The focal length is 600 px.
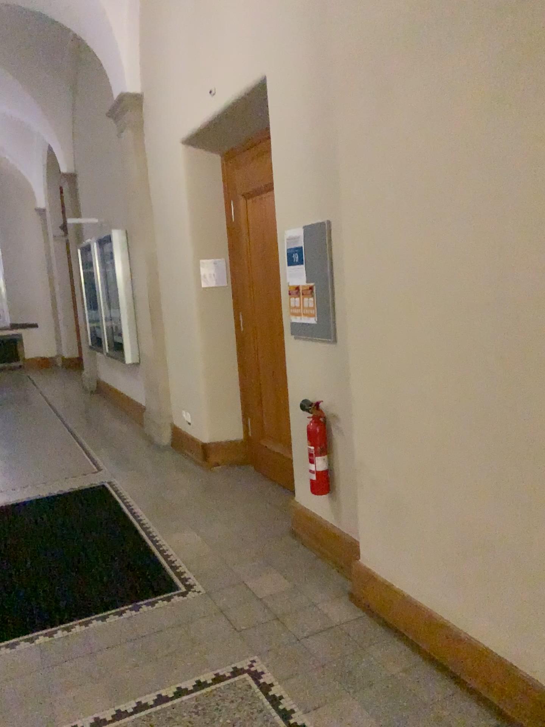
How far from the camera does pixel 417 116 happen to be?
6.94 feet

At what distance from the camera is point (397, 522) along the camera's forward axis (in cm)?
253

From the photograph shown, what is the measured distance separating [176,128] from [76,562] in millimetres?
3264

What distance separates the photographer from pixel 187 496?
4.34m

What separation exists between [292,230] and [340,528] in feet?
5.28

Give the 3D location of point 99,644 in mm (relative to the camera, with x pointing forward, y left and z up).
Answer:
(2625, 749, -1259)

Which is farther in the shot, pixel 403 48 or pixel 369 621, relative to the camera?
pixel 369 621

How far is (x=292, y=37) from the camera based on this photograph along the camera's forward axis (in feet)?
9.93

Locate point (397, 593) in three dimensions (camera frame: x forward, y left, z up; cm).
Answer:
(256, -54, -101)

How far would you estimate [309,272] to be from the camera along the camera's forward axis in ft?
10.3

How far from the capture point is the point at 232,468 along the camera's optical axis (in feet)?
16.2

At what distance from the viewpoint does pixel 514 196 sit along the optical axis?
5.88 feet

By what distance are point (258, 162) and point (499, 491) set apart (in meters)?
3.11

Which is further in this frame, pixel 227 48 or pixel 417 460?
pixel 227 48

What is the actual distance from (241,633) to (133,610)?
584 mm

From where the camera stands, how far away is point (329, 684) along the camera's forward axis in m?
2.28

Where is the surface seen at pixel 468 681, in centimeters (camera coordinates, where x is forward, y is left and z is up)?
(217, -71, -118)

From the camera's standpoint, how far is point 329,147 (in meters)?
2.83

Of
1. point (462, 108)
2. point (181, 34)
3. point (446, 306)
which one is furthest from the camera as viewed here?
point (181, 34)

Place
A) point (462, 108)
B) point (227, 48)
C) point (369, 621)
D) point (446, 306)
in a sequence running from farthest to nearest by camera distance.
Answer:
point (227, 48), point (369, 621), point (446, 306), point (462, 108)

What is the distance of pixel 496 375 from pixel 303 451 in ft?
4.75

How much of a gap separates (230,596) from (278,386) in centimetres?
174
